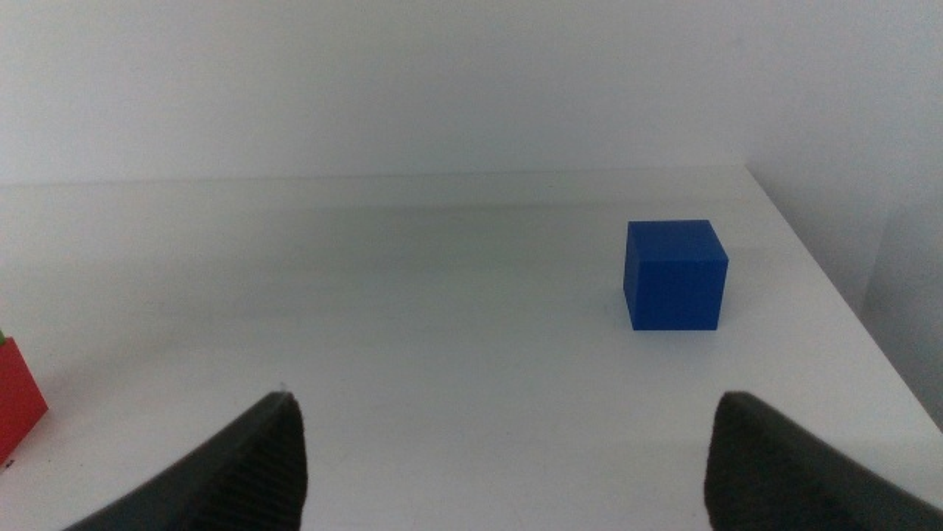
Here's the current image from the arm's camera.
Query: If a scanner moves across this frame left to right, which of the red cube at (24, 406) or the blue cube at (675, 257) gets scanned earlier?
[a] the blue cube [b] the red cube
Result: b
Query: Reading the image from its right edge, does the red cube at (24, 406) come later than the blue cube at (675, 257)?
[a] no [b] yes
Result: b
